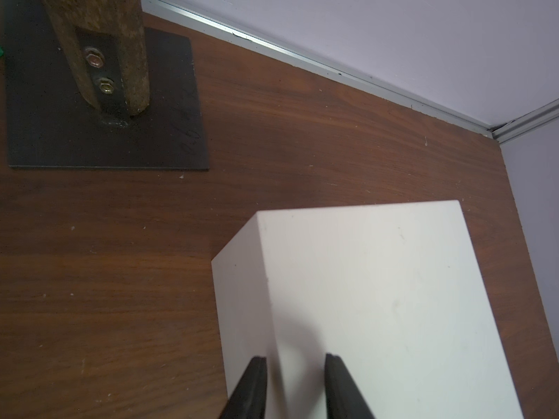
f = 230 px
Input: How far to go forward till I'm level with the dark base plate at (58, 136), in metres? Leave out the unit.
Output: 0.138
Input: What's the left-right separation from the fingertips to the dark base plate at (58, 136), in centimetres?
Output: 19.0 left
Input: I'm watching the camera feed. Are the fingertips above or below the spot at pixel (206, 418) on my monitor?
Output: above
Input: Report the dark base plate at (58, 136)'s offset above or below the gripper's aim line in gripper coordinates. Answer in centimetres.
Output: 6.2 up
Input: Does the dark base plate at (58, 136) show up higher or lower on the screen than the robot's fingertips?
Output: higher
